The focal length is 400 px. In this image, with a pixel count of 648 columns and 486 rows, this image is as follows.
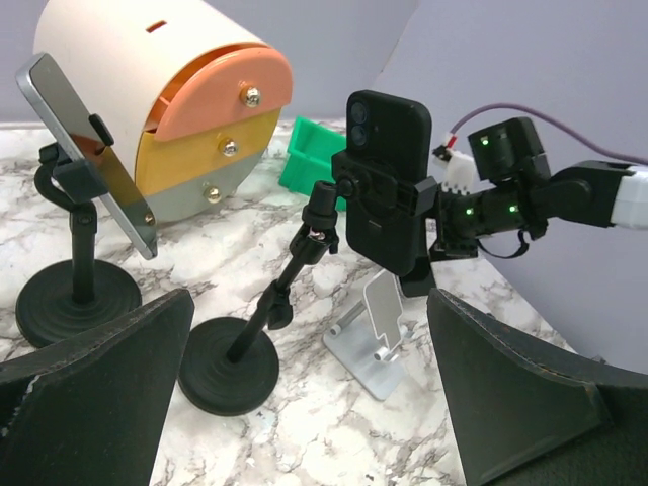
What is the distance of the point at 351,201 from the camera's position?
34.7cm

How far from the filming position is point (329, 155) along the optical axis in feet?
2.487

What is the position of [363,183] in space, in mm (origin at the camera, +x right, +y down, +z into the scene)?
(28, -50, 308)

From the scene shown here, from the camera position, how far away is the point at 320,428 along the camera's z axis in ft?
1.435

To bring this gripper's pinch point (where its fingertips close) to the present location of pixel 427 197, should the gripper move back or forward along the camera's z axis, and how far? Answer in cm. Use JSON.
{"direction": "forward", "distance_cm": 14.4}

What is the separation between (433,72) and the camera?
848mm

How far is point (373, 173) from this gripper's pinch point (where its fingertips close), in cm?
17.8

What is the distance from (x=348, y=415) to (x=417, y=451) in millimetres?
94

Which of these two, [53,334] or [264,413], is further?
[264,413]

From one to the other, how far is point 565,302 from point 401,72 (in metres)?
0.602

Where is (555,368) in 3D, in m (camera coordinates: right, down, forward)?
(0.043, 0.023, 0.074)

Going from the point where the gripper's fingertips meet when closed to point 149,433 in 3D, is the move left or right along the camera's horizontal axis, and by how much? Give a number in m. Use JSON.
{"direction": "left", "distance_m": 0.045}

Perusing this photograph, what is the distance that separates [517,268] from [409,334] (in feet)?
1.206

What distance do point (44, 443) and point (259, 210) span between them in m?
0.570

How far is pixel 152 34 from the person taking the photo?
0.370 metres

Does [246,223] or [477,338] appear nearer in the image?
[477,338]

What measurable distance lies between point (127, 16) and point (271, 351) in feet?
1.231

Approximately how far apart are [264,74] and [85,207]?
0.771 feet

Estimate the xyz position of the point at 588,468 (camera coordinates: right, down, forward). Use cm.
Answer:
(4.2, 3.5, 6.3)

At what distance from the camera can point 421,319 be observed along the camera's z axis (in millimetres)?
620

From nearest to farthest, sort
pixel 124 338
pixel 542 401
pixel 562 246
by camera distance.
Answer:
pixel 542 401, pixel 124 338, pixel 562 246

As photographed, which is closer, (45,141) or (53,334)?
(53,334)

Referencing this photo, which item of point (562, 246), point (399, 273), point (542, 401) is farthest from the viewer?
point (562, 246)

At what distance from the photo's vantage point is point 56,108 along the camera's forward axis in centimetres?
23.3

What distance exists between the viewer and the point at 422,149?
0.276 m

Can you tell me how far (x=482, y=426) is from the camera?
9.9 cm

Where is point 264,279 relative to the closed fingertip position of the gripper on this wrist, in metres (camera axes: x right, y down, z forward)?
(-0.079, 0.025, 0.394)
